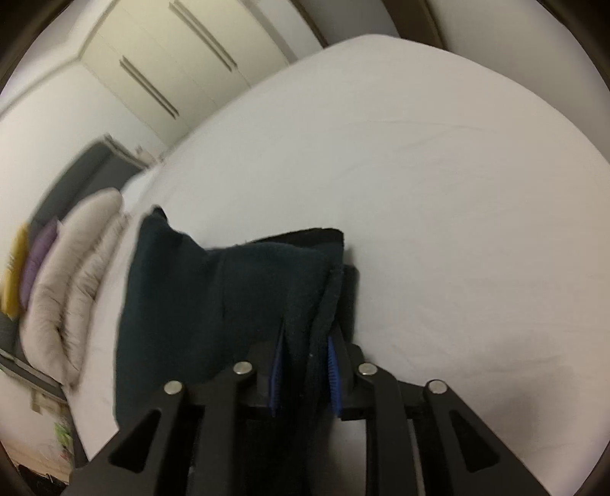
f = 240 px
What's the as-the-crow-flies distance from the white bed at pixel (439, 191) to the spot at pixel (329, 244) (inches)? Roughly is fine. 3 in
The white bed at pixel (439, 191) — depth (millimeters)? 139 mm
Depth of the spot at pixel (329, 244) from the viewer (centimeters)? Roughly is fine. 14 cm
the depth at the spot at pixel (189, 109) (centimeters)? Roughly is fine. 164 cm
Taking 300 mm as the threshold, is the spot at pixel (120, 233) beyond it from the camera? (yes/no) Yes
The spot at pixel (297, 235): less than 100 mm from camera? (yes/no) No
